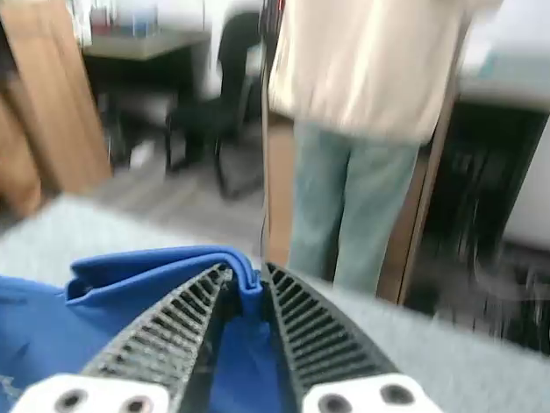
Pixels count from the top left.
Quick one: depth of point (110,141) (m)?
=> 2.15 m
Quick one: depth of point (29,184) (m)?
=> 1.67 m
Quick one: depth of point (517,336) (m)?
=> 1.21 m
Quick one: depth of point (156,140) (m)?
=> 2.34 m
